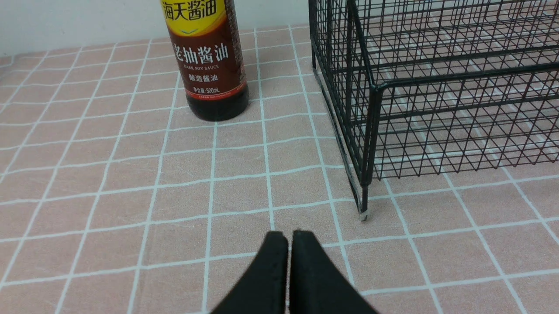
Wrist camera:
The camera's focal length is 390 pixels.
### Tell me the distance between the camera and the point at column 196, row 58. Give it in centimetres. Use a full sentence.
The point at column 196, row 58 appears at a camera distance of 36.6 cm.

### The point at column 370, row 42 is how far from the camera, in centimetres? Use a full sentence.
The range from the camera to the point at column 370, row 42 is 50.7 cm.

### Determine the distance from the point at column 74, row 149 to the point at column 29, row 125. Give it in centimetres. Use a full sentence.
From the point at column 74, row 149 to the point at column 29, row 125 it is 8.1 cm.

